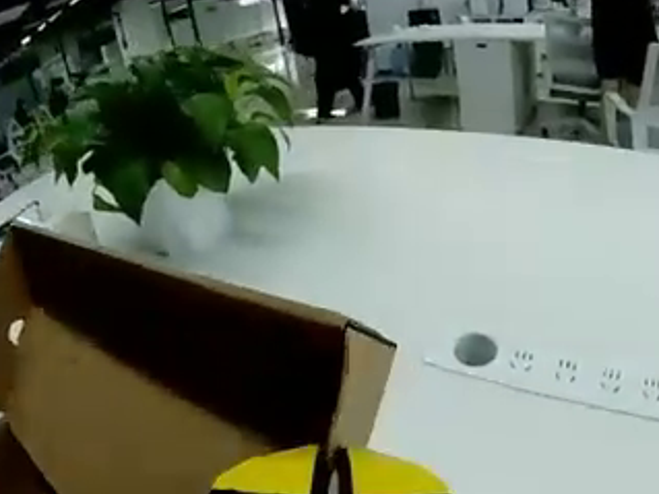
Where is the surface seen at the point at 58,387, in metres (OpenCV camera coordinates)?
(-0.180, 0.094, 0.240)

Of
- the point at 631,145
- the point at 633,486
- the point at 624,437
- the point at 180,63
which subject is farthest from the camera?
the point at 631,145

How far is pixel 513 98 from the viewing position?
8.740 feet

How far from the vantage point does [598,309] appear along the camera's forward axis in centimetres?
38.2

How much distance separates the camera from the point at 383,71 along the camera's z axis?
14.885ft

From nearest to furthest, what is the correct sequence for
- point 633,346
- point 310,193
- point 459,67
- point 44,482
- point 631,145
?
1. point 44,482
2. point 633,346
3. point 310,193
4. point 631,145
5. point 459,67

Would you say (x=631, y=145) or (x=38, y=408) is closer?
(x=38, y=408)

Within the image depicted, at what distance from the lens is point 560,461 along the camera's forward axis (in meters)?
0.26

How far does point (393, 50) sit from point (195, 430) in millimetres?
4828

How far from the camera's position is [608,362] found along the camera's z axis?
0.32m

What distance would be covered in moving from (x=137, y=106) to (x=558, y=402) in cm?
54.3

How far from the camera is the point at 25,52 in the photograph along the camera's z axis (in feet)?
15.09

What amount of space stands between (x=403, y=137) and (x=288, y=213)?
0.36 metres

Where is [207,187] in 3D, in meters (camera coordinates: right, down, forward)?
(-0.158, -0.077, 0.548)

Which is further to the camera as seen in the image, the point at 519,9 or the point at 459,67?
the point at 519,9

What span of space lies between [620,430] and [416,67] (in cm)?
470.4

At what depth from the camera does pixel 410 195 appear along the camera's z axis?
669mm

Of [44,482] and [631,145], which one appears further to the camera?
[631,145]

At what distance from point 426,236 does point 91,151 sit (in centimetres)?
45.4

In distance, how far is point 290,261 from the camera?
1.857 feet

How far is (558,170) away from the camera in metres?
0.66

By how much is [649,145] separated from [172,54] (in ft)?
5.97

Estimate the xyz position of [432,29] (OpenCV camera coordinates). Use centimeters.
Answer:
(85.6, -179.1, 322.9)
